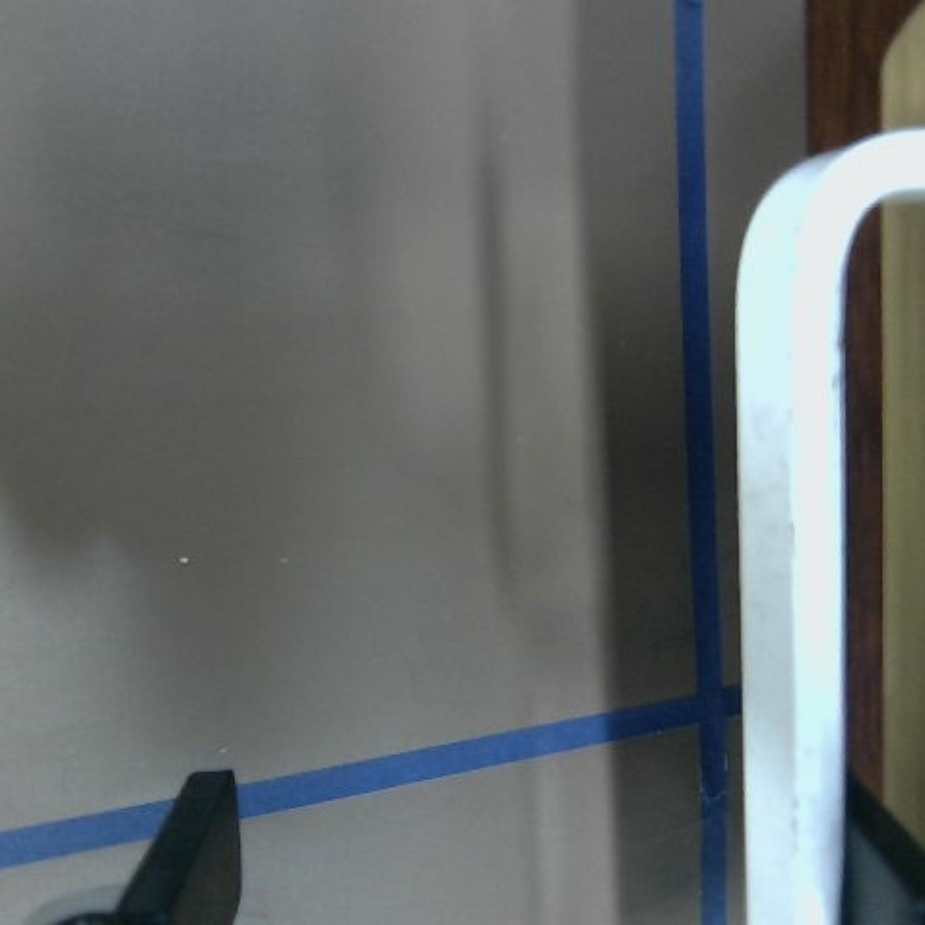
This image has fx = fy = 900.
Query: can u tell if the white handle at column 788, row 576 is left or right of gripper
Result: Right.
